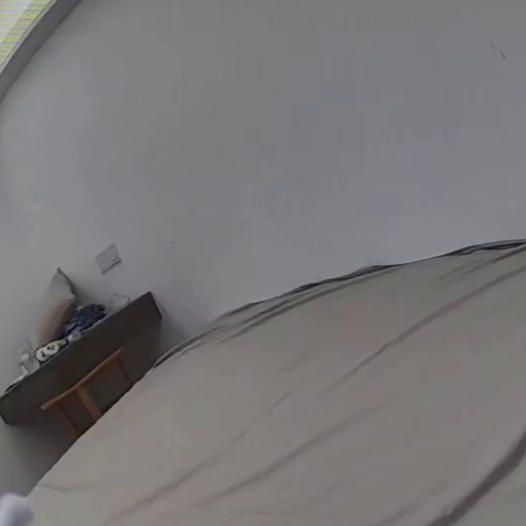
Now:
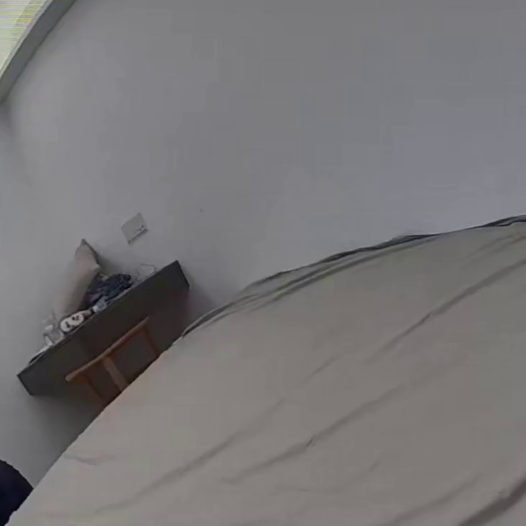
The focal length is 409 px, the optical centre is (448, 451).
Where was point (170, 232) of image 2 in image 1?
[143, 263]
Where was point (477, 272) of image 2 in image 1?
[436, 300]
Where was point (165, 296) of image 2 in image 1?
[138, 326]
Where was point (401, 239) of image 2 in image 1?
[367, 270]
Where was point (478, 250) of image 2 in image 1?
[439, 279]
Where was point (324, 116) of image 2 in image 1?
[292, 149]
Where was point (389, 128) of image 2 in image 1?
[354, 160]
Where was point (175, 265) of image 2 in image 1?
[148, 296]
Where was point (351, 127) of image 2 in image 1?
[317, 159]
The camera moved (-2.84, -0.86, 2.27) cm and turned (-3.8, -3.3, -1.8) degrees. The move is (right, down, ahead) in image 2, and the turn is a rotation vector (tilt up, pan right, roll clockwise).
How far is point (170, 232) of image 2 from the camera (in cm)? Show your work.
Same point in image 1: (143, 263)
Lens distortion: too large to triangulate
Estimated depth ~ 135.6 cm
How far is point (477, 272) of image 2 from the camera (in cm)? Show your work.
Same point in image 1: (436, 300)
Lens distortion: too large to triangulate
Estimated depth ~ 84.9 cm
